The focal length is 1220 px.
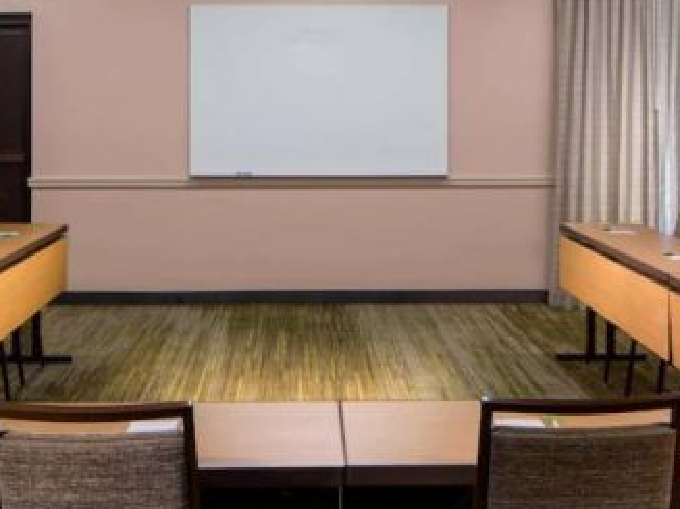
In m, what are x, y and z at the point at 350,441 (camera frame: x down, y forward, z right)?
(0.37, 2.38, 0.02)

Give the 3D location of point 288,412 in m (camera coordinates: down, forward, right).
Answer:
(0.34, 2.59, -0.11)

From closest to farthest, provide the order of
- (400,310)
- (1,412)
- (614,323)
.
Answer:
(1,412)
(614,323)
(400,310)

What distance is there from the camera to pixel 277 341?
6.89 metres

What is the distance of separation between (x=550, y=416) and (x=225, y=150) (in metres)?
6.17

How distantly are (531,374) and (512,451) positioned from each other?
13.2 ft

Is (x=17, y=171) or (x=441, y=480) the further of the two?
(x=17, y=171)

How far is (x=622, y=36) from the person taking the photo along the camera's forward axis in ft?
26.4

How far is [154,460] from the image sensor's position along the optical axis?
2017 mm

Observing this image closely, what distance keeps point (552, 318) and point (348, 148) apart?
1.79 m

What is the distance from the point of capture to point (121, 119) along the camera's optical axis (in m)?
8.11

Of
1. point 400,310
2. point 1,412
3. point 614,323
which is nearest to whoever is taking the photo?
point 1,412

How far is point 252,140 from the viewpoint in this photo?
818 cm

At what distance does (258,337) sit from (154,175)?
1.71 m

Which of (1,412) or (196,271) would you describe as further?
(196,271)

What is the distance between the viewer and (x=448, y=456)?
2276mm

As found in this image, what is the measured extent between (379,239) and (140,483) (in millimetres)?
6287

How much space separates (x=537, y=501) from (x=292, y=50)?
6380 millimetres

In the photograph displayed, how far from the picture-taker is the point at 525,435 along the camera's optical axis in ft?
6.59

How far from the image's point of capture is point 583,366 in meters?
6.19

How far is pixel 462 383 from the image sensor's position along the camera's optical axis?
5833mm

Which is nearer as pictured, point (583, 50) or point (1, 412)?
point (1, 412)

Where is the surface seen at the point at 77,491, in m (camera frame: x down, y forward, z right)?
(0.39, 2.02, -0.43)
